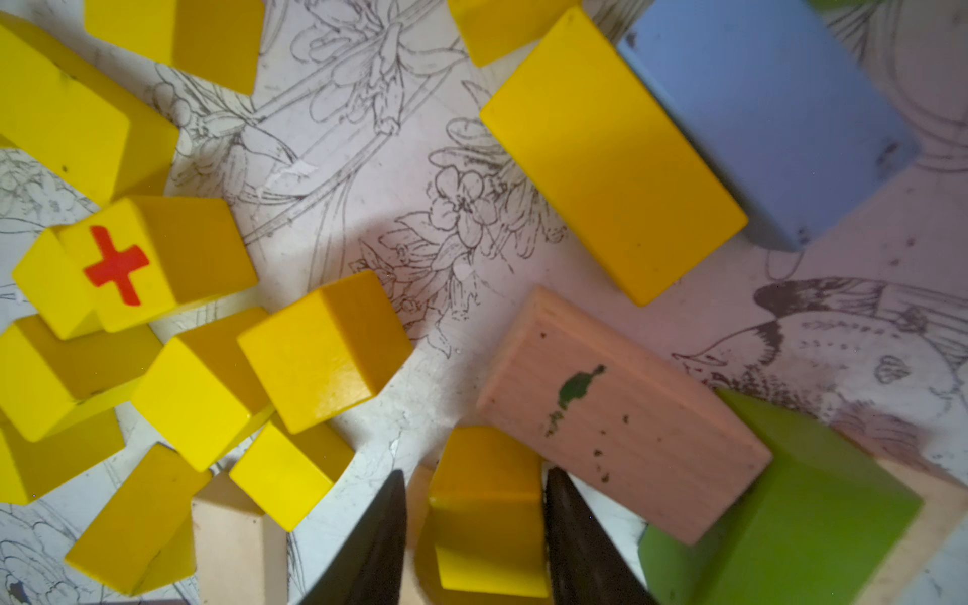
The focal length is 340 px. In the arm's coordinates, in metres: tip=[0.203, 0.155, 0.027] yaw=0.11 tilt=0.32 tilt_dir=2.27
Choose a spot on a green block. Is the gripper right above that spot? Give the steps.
Green block: pixel (798, 545)
Where the gripper would land: (477, 490)
Gap right in the picture ≈ 0.072 m
Gap up in the picture ≈ 0.004 m
Picture right, in the arm's axes = (cos(yaw), sin(yaw)) = (cos(0.11), sin(0.11)) = (0.994, 0.110)
Picture up, in the arm's axes = (-sin(yaw), cos(yaw)) = (-0.110, 0.994)
Move = gap right × picture right + gap up × picture up = 0.072 × (0.994, 0.110) + 0.004 × (-0.110, 0.994) = (0.071, 0.012) m
Target = tip + move = (0.203, 0.155) + (0.071, 0.012) = (0.274, 0.167) m
Length of the move = √(0.071² + 0.012²) = 0.072 m
Lined up (within 0.02 m)? 0.072 ≥ 0.02, so no
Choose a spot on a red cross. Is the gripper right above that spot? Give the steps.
Red cross: pixel (119, 263)
Where the gripper would land: (477, 490)
Gap right in the picture ≈ -0.096 m
Gap up in the picture ≈ 0.058 m
Picture right, in the arm's axes = (cos(yaw), sin(yaw)) = (cos(0.11), sin(0.11)) = (0.994, 0.110)
Picture up, in the arm's axes = (-sin(yaw), cos(yaw)) = (-0.110, 0.994)
Move = gap right × picture right + gap up × picture up = -0.096 × (0.994, 0.110) + 0.058 × (-0.110, 0.994) = (-0.102, 0.047) m
Target = tip + move = (0.203, 0.155) + (-0.102, 0.047) = (0.101, 0.202) m
Length of the move = √((-0.102)² + 0.047²) = 0.112 m
Lined up (within 0.02 m)? 0.112 ≥ 0.02, so no
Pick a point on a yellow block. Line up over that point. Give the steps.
Yellow block: pixel (572, 116)
Where the gripper would land: (477, 490)
Gap right in the picture ≈ 0.021 m
Gap up in the picture ≈ 0.091 m
Picture right, in the arm's axes = (cos(yaw), sin(yaw)) = (cos(0.11), sin(0.11)) = (0.994, 0.110)
Picture up, in the arm's axes = (-sin(yaw), cos(yaw)) = (-0.110, 0.994)
Move = gap right × picture right + gap up × picture up = 0.021 × (0.994, 0.110) + 0.091 × (-0.110, 0.994) = (0.011, 0.093) m
Target = tip + move = (0.203, 0.155) + (0.011, 0.093) = (0.214, 0.248) m
Length of the move = √(0.011² + 0.093²) = 0.094 m
Lined up before moving (within 0.02 m)? 0.094 ≥ 0.02, so no
